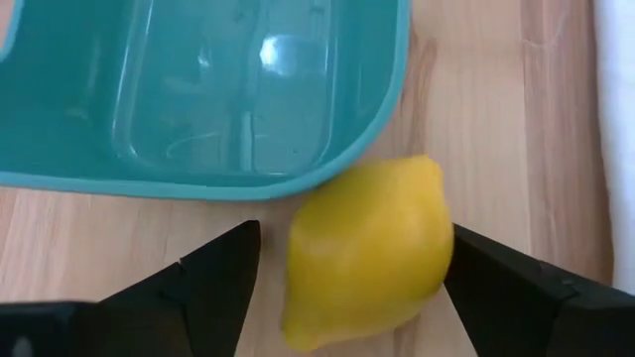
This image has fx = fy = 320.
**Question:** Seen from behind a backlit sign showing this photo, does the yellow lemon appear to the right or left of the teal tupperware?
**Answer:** left

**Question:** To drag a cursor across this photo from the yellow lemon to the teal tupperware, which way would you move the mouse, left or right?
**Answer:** left

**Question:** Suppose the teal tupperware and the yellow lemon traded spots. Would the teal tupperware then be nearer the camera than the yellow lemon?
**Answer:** yes

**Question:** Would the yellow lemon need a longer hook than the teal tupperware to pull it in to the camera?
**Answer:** no

